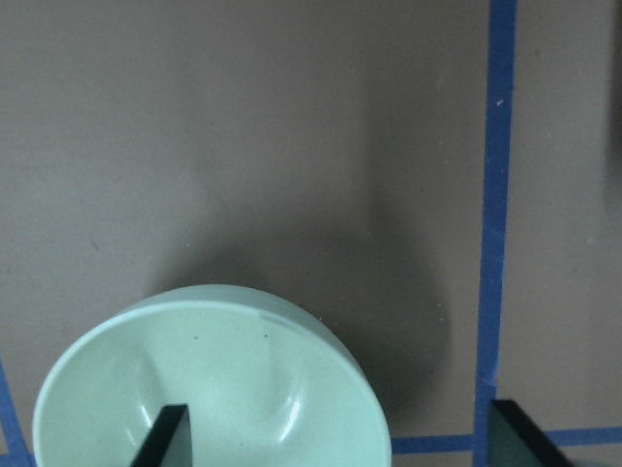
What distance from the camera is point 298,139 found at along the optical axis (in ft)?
0.685

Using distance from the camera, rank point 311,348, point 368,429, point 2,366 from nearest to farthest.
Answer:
point 368,429 < point 311,348 < point 2,366

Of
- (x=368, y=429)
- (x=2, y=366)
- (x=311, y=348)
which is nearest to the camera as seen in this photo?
(x=368, y=429)

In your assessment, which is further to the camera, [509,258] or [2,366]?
[2,366]

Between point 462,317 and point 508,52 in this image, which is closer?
point 508,52

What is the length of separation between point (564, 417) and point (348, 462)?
0.114 m

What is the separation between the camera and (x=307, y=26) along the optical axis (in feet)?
0.641

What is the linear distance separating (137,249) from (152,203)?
0.076ft

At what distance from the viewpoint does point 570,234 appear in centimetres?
22.0

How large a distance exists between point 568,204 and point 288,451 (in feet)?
0.541

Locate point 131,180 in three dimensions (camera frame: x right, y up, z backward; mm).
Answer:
(-76, 22, -216)

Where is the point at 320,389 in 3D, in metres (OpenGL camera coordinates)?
(0.004, -0.068, -0.224)

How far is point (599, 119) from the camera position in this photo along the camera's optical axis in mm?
204

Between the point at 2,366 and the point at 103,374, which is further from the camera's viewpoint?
the point at 2,366

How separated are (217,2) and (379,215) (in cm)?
10.6

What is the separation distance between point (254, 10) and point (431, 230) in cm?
11.4

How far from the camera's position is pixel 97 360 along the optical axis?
19.9 cm

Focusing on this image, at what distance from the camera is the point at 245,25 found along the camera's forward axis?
0.195m

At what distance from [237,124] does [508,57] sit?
10.8 cm

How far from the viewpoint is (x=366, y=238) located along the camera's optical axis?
22.2 cm

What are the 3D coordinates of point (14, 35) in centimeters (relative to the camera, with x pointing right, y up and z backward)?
(-11.7, 7.8, -19.8)

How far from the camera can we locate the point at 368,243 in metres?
0.222

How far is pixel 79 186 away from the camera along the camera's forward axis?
0.217 metres
